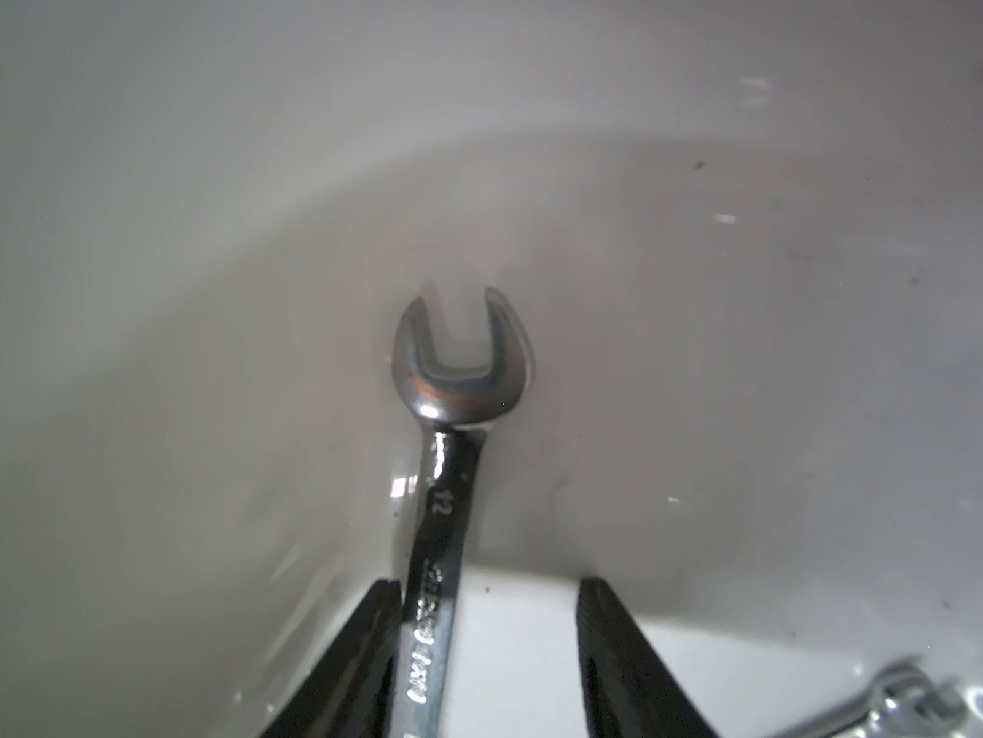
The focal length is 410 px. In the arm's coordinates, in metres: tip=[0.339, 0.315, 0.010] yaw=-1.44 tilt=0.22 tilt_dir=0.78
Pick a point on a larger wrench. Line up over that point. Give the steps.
Larger wrench: pixel (452, 486)
Going straight down, the gripper lands at: (483, 594)
Gap right in the image ≈ -0.007 m
Gap up in the image ≈ 0.027 m
Image right, in the arm's axes = (cos(yaw), sin(yaw)) = (cos(-1.44), sin(-1.44)) = (0.130, -0.991)
Image up, in the arm's axes = (-sin(yaw), cos(yaw)) = (0.991, 0.130)
Move = gap right · image right + gap up · image up = -0.007 · (0.130, -0.991) + 0.027 · (0.991, 0.130) = (0.026, 0.010) m
Target = tip + move = (0.339, 0.315) + (0.026, 0.010) = (0.365, 0.325) m
Distance to move = √(0.026² + 0.010²) = 0.028 m
Already lined up (within 0.02 m)? 0.028 ≥ 0.02, so no
